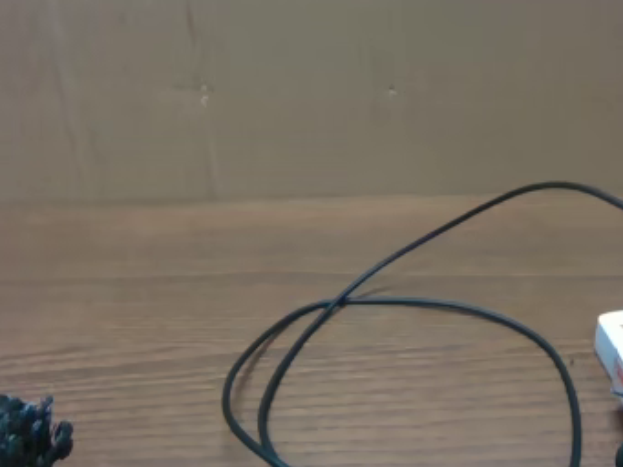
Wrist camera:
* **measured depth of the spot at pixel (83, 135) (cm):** 64.7
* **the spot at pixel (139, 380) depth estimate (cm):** 39.8
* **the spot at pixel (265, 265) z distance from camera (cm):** 51.8
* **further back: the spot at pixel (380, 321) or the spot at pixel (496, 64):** spot at pixel (496, 64)
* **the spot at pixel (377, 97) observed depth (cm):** 59.4
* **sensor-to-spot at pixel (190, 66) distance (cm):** 60.2
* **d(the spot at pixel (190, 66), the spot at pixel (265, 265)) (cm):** 23.0
